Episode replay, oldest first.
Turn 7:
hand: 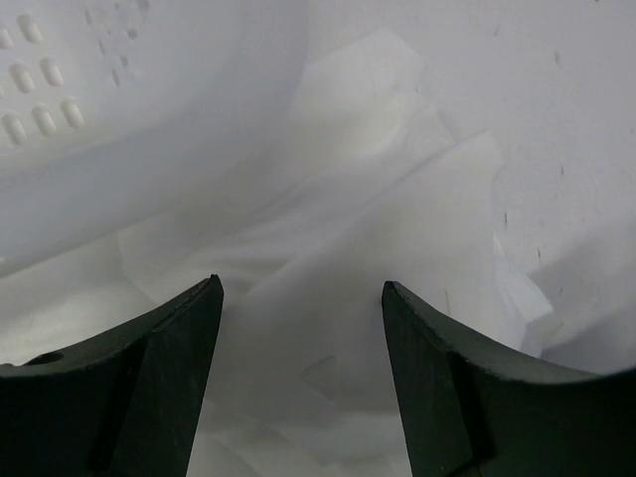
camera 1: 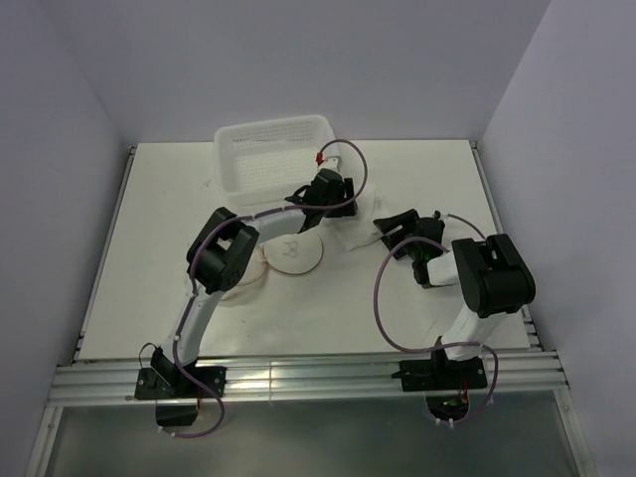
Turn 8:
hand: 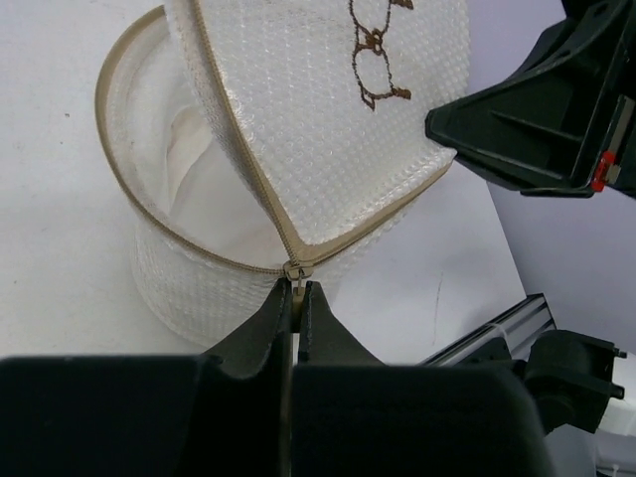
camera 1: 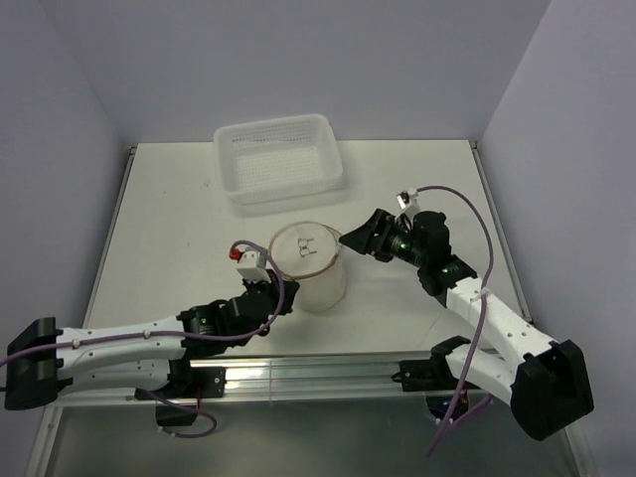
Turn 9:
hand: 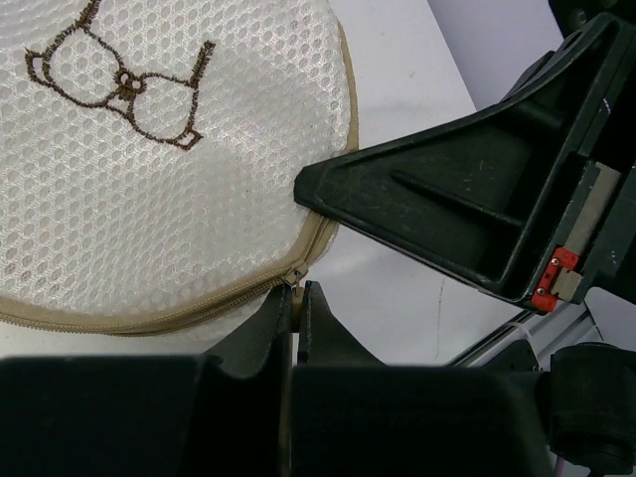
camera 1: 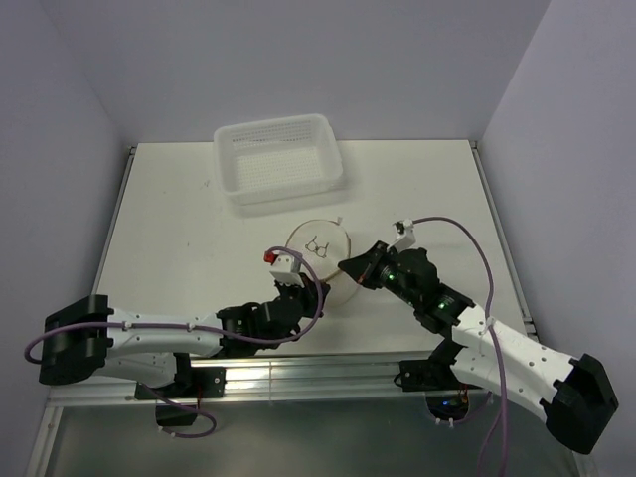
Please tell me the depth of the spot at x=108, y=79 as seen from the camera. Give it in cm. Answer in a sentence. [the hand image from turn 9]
The camera is separated from the spot at x=108, y=79 by 12.8 centimetres.
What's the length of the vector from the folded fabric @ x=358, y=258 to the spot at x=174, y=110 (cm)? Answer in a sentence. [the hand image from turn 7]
Between the folded fabric @ x=358, y=258 and the spot at x=174, y=110, the distance is 10.0 centimetres.
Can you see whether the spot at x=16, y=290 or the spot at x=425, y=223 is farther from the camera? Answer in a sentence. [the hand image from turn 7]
Depth comparison of the spot at x=16, y=290 and the spot at x=425, y=223: the farther is the spot at x=425, y=223.
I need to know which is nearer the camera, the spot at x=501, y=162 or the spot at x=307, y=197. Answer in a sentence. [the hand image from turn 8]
Comparing the spot at x=501, y=162 with the spot at x=307, y=197, the nearer to the camera is the spot at x=307, y=197.
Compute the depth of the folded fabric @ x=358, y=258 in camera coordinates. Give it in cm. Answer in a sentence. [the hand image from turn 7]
The folded fabric @ x=358, y=258 appears at a camera distance of 17.4 centimetres.
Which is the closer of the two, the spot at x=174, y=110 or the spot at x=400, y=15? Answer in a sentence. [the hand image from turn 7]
The spot at x=174, y=110 and the spot at x=400, y=15 differ in depth, and the closer of them is the spot at x=174, y=110.
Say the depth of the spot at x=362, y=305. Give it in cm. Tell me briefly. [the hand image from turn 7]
The depth of the spot at x=362, y=305 is 17.4 centimetres.
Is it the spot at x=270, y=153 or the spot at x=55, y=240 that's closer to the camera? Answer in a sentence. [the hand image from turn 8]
Between the spot at x=270, y=153 and the spot at x=55, y=240, the one closer to the camera is the spot at x=270, y=153.
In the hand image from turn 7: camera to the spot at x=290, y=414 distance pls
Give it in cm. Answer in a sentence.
The distance from the camera to the spot at x=290, y=414 is 16.7 centimetres.
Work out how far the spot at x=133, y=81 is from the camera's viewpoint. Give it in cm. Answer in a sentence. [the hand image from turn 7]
From where the picture was taken, the spot at x=133, y=81 is about 15.2 centimetres away.
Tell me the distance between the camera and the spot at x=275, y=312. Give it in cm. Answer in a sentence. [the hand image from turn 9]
In camera coordinates, the spot at x=275, y=312 has a depth of 10.7 centimetres.
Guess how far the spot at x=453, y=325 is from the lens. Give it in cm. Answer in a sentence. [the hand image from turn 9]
Along the camera's viewing axis, the spot at x=453, y=325 is 40.7 centimetres out.
